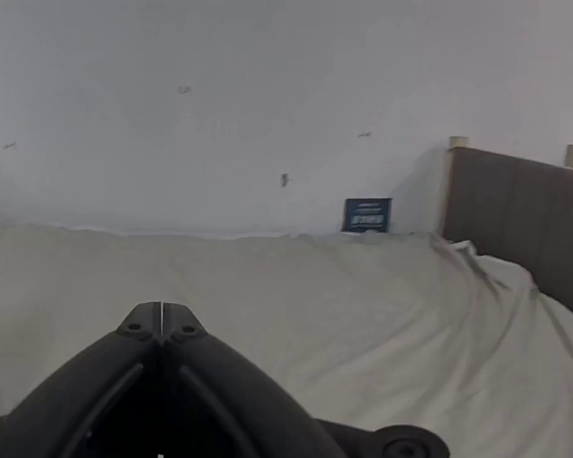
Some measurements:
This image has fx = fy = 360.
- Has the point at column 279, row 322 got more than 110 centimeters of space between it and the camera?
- no
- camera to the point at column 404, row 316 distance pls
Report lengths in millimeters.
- 709 millimeters
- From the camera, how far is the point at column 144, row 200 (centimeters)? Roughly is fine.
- 109 centimeters
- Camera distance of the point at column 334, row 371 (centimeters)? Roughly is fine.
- 55 centimeters
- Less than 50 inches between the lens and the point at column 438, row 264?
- yes
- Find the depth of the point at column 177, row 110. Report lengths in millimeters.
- 1026 millimeters
